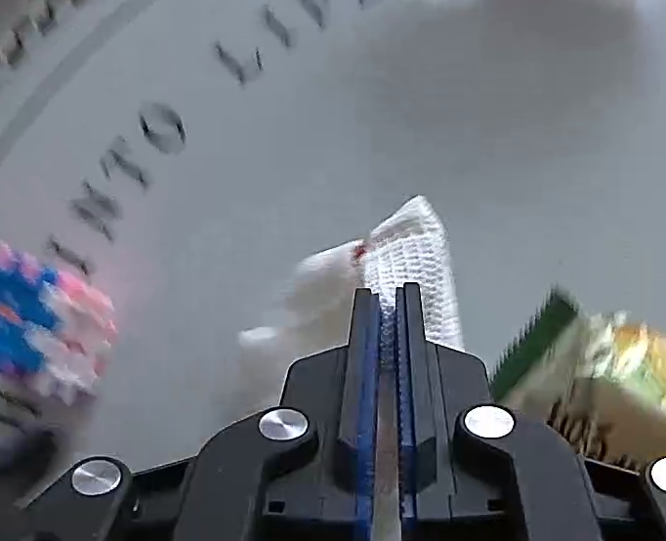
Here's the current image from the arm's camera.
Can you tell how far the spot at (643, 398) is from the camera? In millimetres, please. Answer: 113 millimetres
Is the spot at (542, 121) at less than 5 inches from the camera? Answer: no
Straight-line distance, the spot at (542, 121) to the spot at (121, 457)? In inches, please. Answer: 7.6 inches
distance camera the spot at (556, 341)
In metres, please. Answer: 0.132 metres
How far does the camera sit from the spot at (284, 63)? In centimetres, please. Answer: 23.4 centimetres
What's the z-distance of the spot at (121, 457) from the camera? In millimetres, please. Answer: 192 millimetres
